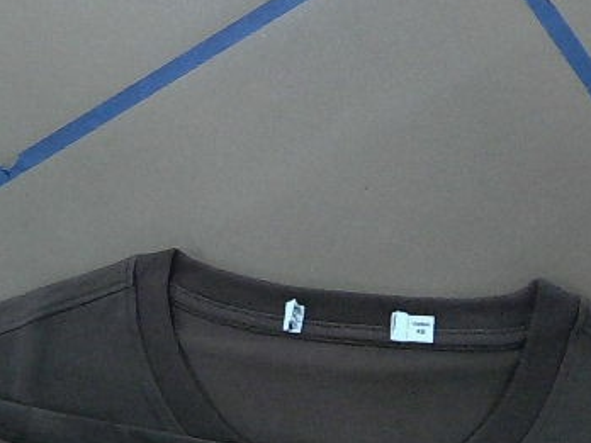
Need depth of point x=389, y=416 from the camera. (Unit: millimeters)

356 millimetres from the camera.

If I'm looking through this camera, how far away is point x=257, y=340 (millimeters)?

Its depth is about 367 millimetres.

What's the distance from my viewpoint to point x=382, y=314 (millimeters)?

About 362 millimetres from the camera.

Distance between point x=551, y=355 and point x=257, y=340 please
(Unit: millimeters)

My estimate is 131 millimetres.

